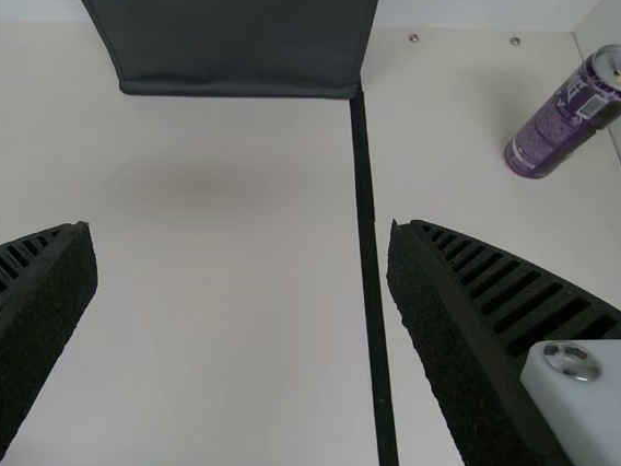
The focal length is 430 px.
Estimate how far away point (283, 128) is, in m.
0.521
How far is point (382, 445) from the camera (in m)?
0.379
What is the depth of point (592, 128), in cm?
40.1
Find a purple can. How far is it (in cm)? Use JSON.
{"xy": [557, 125], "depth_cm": 42.1}
